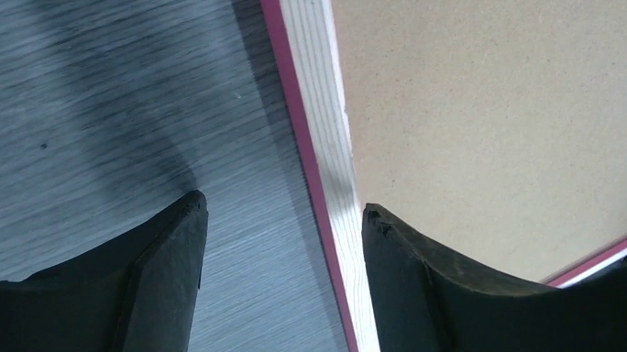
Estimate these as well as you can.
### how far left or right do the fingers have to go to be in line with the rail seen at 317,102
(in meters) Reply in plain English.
The sideways correction needed to align the end effector with the rail seen at 317,102 is 0.012 meters to the right.

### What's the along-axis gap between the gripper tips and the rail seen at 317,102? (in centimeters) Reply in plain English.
The remaining forward travel before the fingers are even with the rail seen at 317,102 is 2.0 centimeters.

